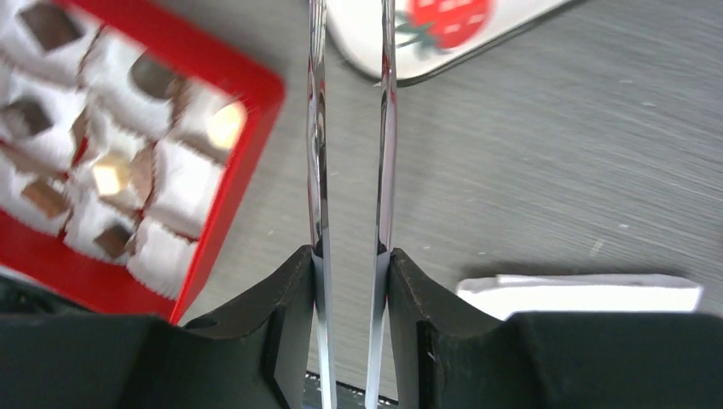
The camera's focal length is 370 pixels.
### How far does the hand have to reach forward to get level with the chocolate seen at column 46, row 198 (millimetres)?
135 mm.

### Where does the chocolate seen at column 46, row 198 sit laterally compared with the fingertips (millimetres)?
274 mm left.

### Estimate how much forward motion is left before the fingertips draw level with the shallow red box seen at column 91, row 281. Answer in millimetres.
83 mm.

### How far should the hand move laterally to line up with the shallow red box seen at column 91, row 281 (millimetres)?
241 mm left.

